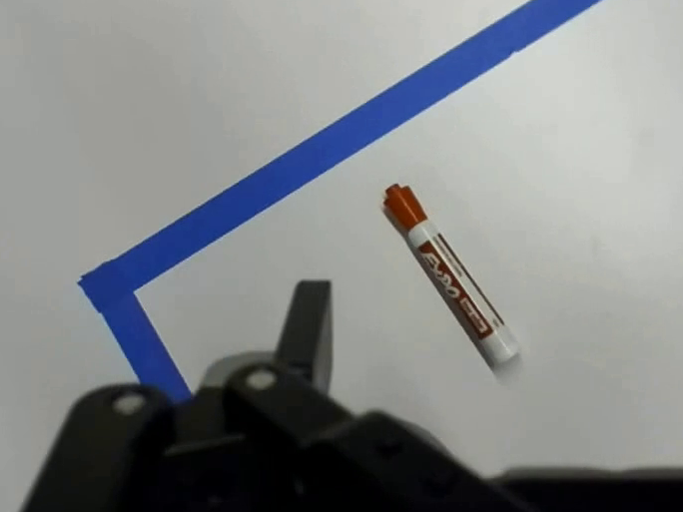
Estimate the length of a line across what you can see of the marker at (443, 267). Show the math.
True size ≈ 12.4 cm
Endpoints: (388, 187), (509, 362)
Size in pixels = √((509 − 388)² + (362 − 187)²) = 213 px
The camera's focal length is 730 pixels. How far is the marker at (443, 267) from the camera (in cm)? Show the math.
Depth = focal length × true size / size in pixels = 730 × 12.4 / 213 = 42.5 cm
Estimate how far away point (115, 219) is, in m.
0.460
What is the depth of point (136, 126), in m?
0.464
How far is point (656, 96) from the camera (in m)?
0.435
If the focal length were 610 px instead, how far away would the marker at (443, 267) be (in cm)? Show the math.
Depth = focal length × true size / size in pixels = 610 × 12.4 / 213 = 35.5 cm
